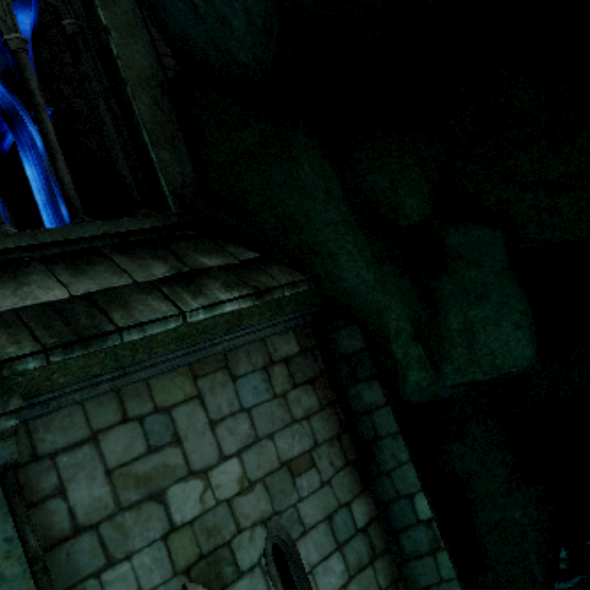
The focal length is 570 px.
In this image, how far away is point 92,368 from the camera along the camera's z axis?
4566 mm

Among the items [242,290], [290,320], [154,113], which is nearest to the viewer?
[242,290]

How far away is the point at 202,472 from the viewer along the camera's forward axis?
5.09 m

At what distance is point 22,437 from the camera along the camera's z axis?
429 centimetres

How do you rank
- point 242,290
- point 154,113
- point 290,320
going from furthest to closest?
point 154,113 → point 290,320 → point 242,290

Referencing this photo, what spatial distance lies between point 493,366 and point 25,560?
4.67 meters

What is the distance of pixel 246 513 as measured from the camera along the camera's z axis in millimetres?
5224

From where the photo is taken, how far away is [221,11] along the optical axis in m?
5.16

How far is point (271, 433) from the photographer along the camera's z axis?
5669 millimetres

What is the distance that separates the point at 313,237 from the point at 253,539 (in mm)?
3065

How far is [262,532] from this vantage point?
17.3ft

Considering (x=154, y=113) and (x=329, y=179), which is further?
(x=154, y=113)

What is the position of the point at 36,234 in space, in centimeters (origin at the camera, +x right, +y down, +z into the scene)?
(-244, -57, 541)

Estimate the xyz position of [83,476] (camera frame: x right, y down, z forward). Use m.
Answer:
(-1.66, 1.44, 4.47)

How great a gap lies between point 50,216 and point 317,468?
19.2 feet

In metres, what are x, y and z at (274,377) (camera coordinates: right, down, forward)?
(-0.20, 0.87, 5.91)

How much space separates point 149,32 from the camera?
7100mm

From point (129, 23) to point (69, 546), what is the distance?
587cm

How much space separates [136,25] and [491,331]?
558 cm

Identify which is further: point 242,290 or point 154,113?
point 154,113

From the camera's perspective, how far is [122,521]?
4536 mm

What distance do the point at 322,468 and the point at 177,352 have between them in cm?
204
